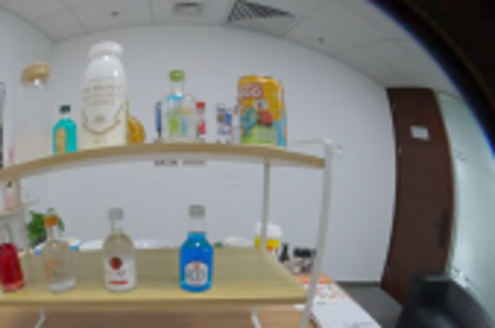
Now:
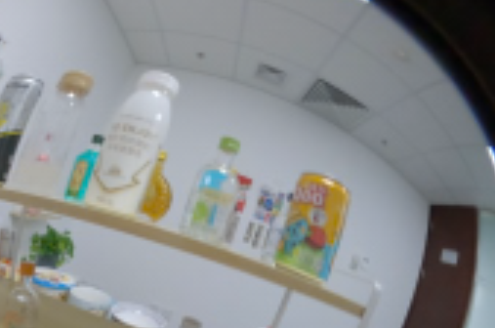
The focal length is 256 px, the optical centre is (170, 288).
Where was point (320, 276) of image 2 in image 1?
[279, 145]
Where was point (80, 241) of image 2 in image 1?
[64, 214]
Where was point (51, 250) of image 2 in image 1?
[42, 231]
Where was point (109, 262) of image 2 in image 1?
[99, 222]
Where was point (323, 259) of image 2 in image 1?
[276, 132]
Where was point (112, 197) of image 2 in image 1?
[105, 137]
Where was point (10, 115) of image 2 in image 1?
out of view
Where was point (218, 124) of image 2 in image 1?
[153, 64]
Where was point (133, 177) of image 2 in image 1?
[115, 118]
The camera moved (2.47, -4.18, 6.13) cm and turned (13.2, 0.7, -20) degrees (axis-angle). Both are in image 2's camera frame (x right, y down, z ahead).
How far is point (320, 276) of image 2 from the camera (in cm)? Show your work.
In image 1: (279, 145)
Lens distortion: too large to triangulate
Estimated depth ≈ 18.9 cm
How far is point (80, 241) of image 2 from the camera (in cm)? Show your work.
In image 1: (64, 214)
Lens distortion: too large to triangulate
Estimated depth ≈ 209.5 cm
